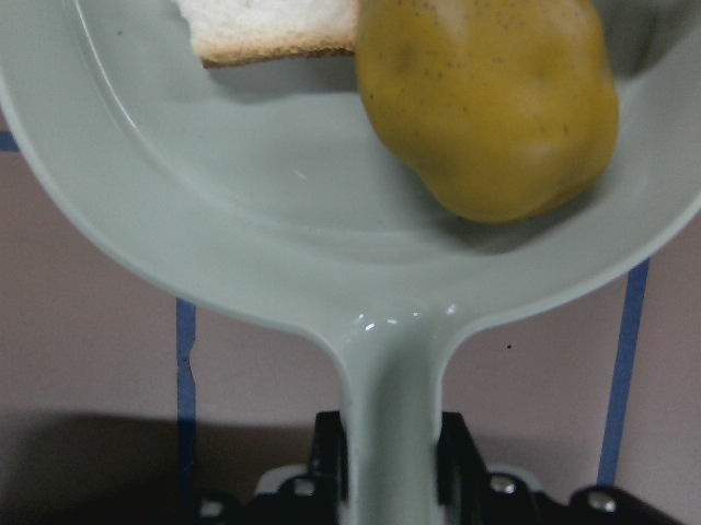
Is the surface at (14, 116) less than 50 mm out from the lens?
no
what is distance of the surface at (670, 418) to the camera
I need it in mm. Roughly is fine.
283 mm
From the camera's point of view, is the surface at (61, 41) more than 270 mm away?
no
Which one's nearer, the surface at (121, 232) or the surface at (269, 354)?
the surface at (121, 232)
I'd like the distance from the camera to the surface at (134, 474). I need it in mm. Roughly is fine.
291 mm
i need the depth for the surface at (531, 281)
I need it in mm. Roughly is fine.
147 mm
How distant is the surface at (269, 354) from the surface at (61, 41), in mm? Roughly is fine.
176 mm
